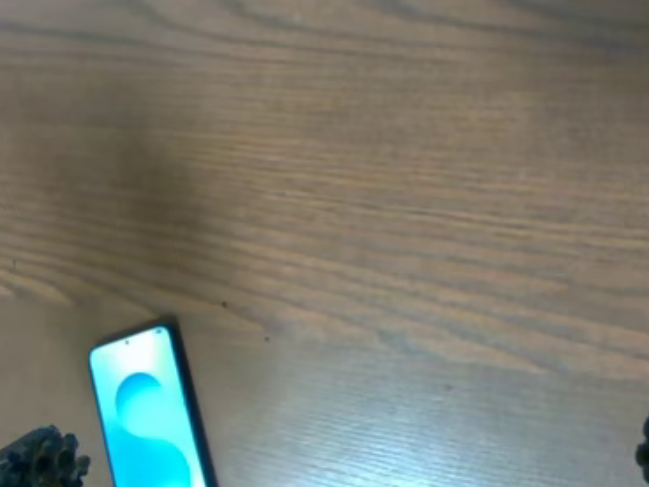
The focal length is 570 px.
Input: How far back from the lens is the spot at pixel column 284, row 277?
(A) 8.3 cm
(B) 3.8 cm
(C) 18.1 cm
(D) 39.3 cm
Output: (D) 39.3 cm
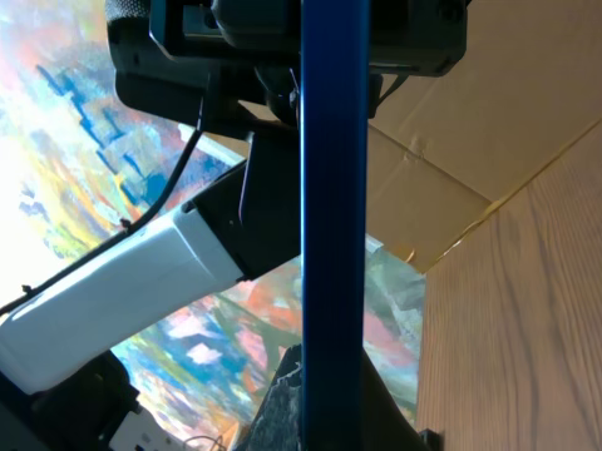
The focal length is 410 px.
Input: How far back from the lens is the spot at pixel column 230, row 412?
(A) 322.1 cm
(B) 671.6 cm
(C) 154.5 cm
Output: (C) 154.5 cm
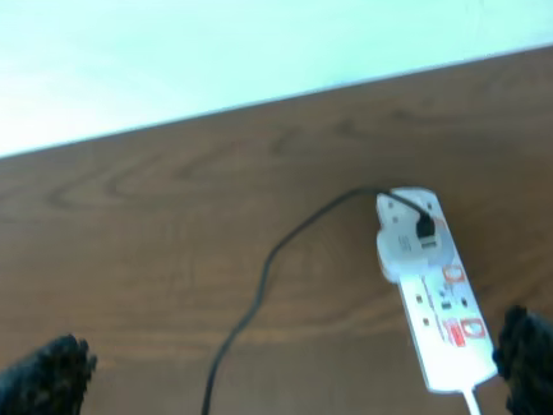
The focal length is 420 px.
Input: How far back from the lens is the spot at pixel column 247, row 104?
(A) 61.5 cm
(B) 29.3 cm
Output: (A) 61.5 cm
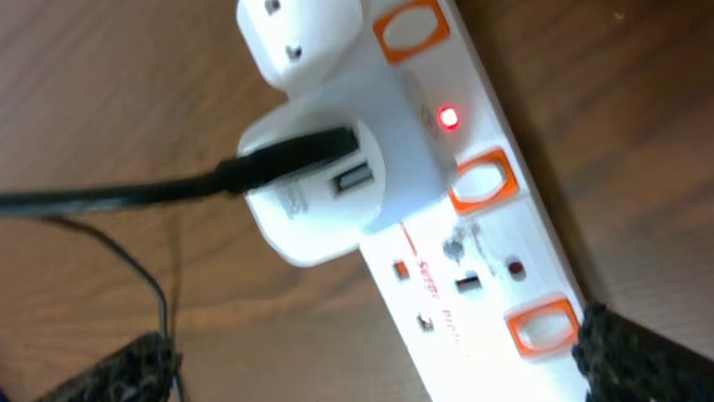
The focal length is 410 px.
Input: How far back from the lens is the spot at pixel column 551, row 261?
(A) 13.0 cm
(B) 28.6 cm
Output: (A) 13.0 cm
